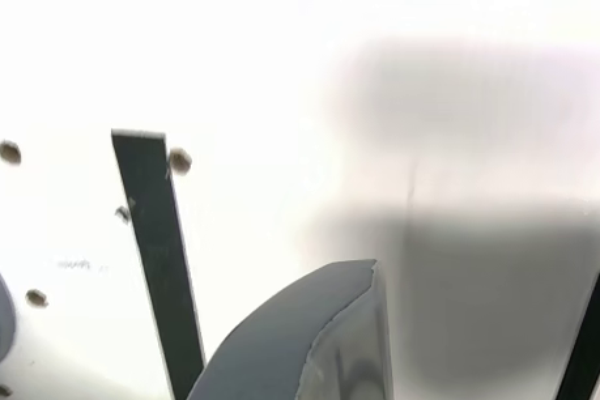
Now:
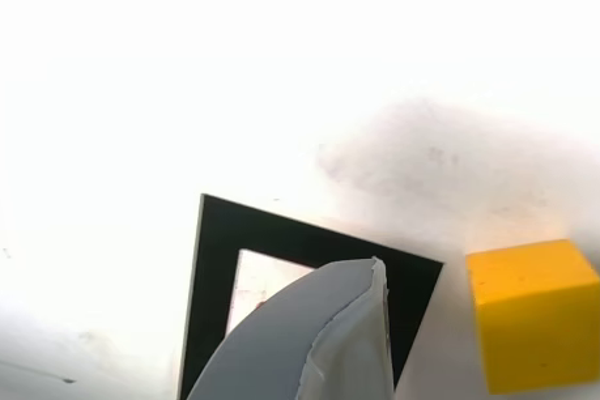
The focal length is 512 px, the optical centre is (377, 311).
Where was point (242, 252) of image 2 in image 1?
out of view
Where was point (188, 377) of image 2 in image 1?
out of view
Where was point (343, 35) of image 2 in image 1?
out of view
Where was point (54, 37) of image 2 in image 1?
[481, 165]
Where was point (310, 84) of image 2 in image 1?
out of view
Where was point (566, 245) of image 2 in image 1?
out of view
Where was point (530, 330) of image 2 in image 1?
out of view
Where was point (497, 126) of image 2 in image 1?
out of view
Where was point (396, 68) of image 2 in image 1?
out of view
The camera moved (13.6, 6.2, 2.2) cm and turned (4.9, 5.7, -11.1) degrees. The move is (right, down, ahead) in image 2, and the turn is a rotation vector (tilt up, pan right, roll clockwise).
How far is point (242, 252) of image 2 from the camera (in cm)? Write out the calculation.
In image 1: out of view, so can't triangulate
Estimated depth ≈ 20.5 cm
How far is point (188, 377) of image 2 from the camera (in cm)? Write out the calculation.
In image 1: out of view, so can't triangulate
Estimated depth ≈ 23.6 cm
